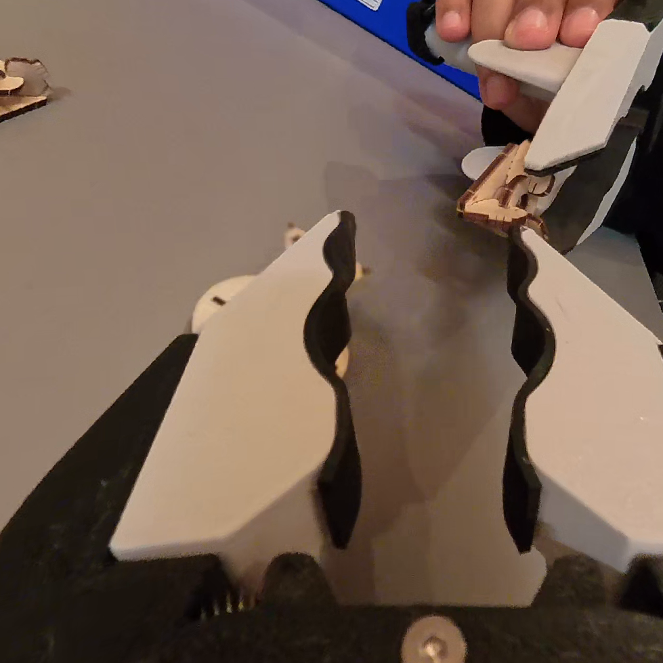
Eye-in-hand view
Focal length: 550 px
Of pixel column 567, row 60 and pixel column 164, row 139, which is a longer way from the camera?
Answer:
Pixel column 164, row 139
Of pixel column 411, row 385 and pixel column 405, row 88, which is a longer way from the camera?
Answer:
Pixel column 405, row 88
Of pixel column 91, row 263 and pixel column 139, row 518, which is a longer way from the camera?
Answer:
Pixel column 91, row 263
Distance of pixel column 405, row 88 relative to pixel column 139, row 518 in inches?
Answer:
13.9 inches
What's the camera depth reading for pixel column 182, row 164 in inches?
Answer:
9.1 inches
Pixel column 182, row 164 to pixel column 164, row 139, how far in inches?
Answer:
0.6 inches
